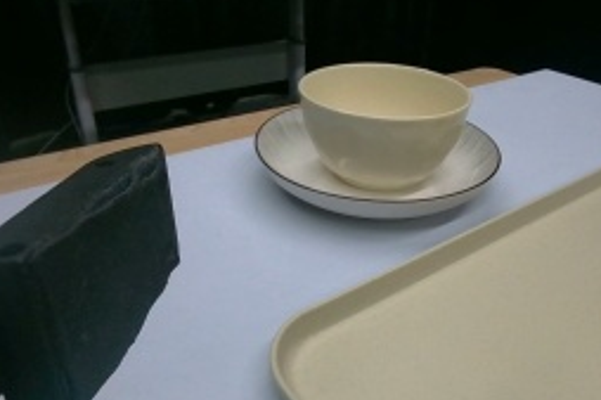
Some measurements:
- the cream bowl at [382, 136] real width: 104 millimetres
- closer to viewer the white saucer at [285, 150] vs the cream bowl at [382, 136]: The cream bowl
